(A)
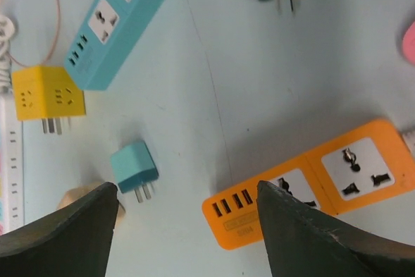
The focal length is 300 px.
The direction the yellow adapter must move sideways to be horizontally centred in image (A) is right.
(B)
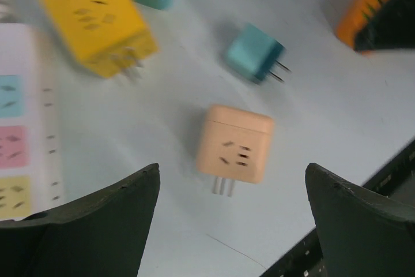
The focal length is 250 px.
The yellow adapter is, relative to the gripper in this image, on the left.
